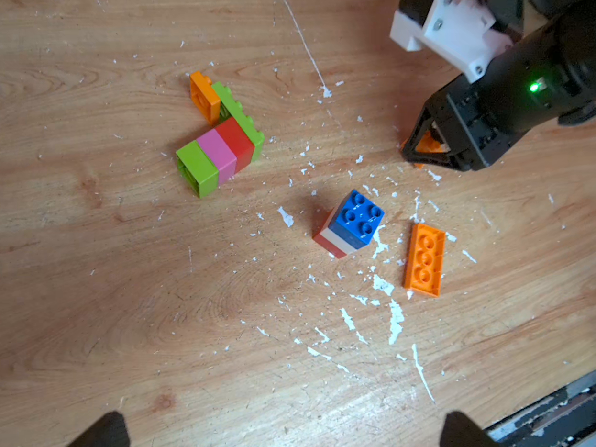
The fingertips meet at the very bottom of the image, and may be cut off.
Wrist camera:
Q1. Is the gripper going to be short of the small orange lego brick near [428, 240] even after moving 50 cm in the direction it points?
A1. No.

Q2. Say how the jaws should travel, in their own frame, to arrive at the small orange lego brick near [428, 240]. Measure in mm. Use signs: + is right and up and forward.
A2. +147, -53, +229

